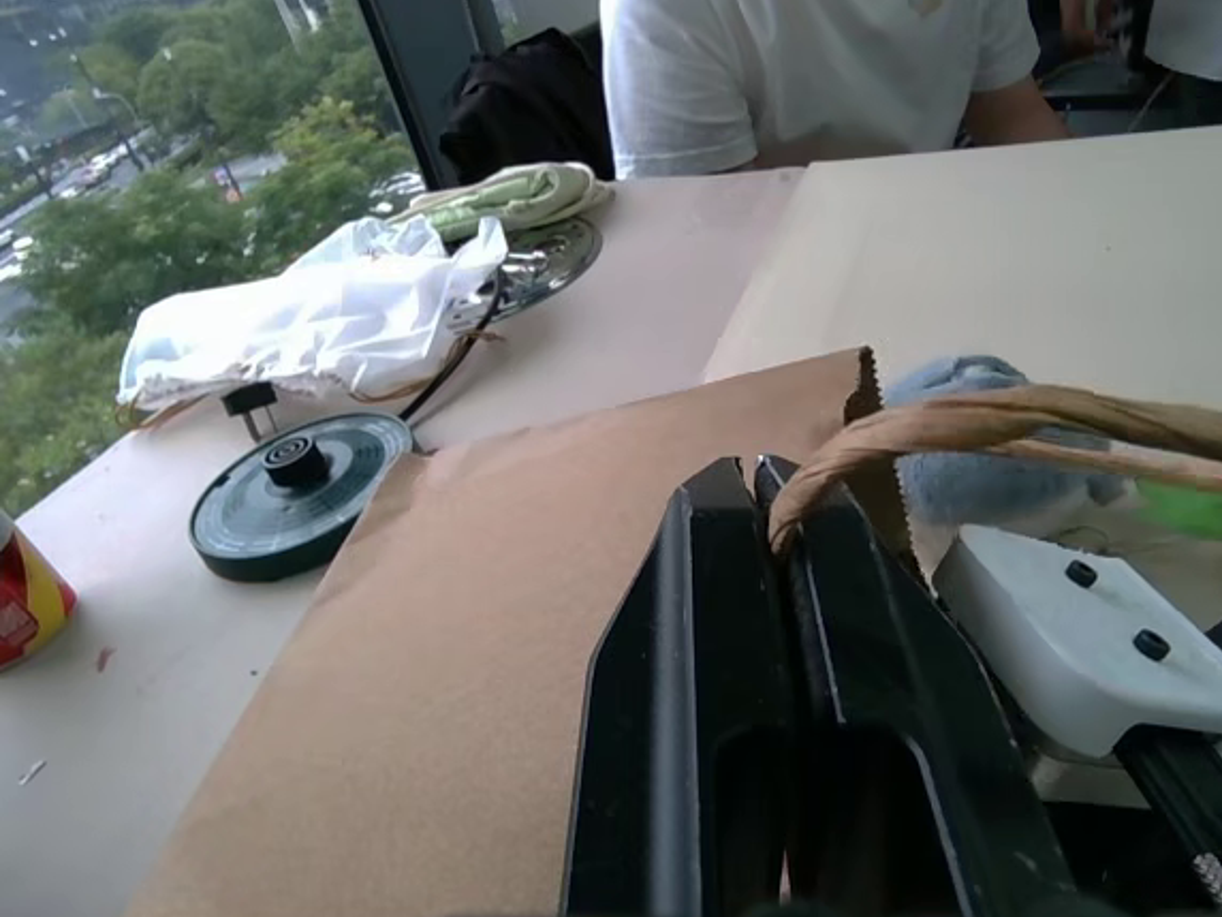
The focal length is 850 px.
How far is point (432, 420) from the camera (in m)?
0.47
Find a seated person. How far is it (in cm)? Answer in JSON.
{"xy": [823, 37], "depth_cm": 76.2}
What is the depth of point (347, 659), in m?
0.15
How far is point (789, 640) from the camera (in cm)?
6.7
